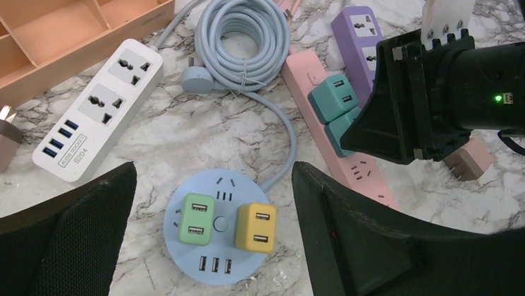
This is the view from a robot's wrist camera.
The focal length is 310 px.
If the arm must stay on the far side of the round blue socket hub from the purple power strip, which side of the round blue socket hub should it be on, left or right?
left

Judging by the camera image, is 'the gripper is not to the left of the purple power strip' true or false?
false

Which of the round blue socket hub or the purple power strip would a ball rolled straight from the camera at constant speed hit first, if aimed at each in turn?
the round blue socket hub

